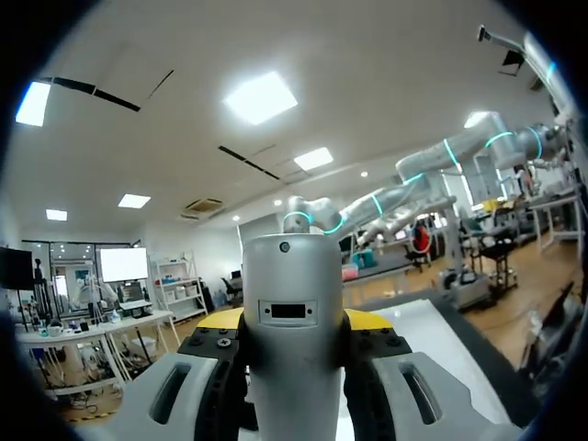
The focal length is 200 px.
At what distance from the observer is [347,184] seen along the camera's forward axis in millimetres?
4813

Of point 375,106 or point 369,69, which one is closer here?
point 369,69

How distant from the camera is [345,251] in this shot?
15.639 ft

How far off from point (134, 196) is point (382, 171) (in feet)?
17.867

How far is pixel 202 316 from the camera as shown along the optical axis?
13.352ft

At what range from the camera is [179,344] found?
1437 mm

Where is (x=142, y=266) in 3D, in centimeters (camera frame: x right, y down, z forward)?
(-176.1, 44.9, 165.3)

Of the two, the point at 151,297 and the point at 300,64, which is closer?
the point at 300,64

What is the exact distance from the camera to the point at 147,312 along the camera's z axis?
4.706 feet

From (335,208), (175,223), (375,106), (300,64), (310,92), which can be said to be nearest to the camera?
(335,208)

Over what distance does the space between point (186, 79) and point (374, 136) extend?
2906 mm

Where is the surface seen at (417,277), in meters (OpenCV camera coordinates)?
(2.262, 0.963, 3.114)

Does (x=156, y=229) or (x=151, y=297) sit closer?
(x=151, y=297)

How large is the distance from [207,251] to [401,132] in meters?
5.541

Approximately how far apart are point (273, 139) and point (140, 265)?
93.32 inches

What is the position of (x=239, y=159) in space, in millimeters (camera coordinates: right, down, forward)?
(-916, -1054, 2798)

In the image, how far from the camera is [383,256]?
2353mm

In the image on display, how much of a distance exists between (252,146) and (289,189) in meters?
1.925

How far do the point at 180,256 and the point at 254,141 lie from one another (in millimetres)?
3683

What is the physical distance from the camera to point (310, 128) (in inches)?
96.93

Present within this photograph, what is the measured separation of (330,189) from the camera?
16.273 ft

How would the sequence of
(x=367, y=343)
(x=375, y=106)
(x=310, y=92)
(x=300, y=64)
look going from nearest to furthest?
(x=367, y=343)
(x=300, y=64)
(x=310, y=92)
(x=375, y=106)

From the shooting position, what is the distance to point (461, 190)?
358.0 centimetres
